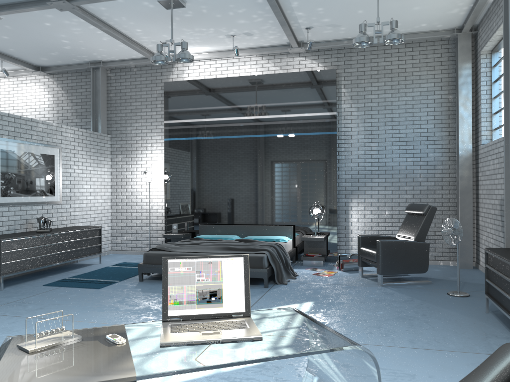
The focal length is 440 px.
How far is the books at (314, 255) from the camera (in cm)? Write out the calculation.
Endpoints: (305, 254), (322, 255)
Actual size ≈ 29.8 cm
Apparent size = √((322 - 305)² + (255 - 254)²) = 17 px
Depth = focal length × actual size / apparent size = 440 × 29.8 / 17 = 771.3 cm
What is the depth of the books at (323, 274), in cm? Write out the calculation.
Endpoints: (312, 273), (336, 272)
Actual size ≈ 36.2 cm
Apparent size = √((336 - 312)² + (273 - 272)²) = 24 px
Depth = focal length × actual size / apparent size = 440 × 36.2 / 24 = 663.7 cm
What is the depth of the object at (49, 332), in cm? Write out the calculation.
Endpoints: (19, 348), (79, 334)
Actual size ≈ 23.2 cm
Apparent size = √((79 - 19)² + (348 - 334)²) = 62 px
Depth = focal length × actual size / apparent size = 440 × 23.2 / 62 = 164.6 cm
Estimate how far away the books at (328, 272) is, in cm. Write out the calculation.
Endpoints: (319, 273), (336, 273)
Actual size ≈ 27.4 cm
Apparent size = 336 - 319 = 17 px
Depth = focal length × actual size / apparent size = 440 × 27.4 / 17 = 709.2 cm
